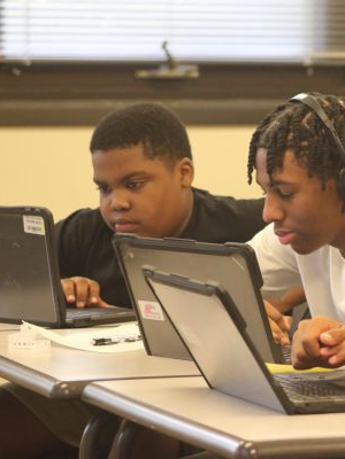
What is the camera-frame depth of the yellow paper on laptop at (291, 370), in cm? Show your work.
Edges: (266, 366), (332, 371)
Real span across the line of sight ≈ 10.5 cm
Span in the image = sqrt((332 - 266)^2 + (371 - 366)^2) = 66 px
Focal length ≈ 1840 px
Distance from the camera = focal length * real span / span in the image = 1840 * 10.5 / 66 = 292.7 cm
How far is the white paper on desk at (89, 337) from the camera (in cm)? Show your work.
Edges: (21, 331), (140, 331)
Real span across the line of sight ≈ 22.6 cm
Span in the image = 140 - 21 = 119 px
Distance from the camera = focal length * real span / span in the image = 1840 * 22.6 / 119 = 349.4 cm
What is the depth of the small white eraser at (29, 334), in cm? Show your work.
Edges: (7, 340), (50, 341)
Real span across the line of sight ≈ 7.9 cm
Span in the image = sqrt((50 - 7)^2 + (341 - 340)^2) = 43 px
Distance from the camera = focal length * real span / span in the image = 1840 * 7.9 / 43 = 338.0 cm
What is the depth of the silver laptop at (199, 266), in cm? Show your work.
Edges: (115, 235), (283, 361)
Real span across the line of sight ≈ 34.4 cm
Span in the image = sqrt((283 - 115)^2 + (361 - 235)^2) = 210 px
Distance from the camera = focal length * real span / span in the image = 1840 * 34.4 / 210 = 301.4 cm
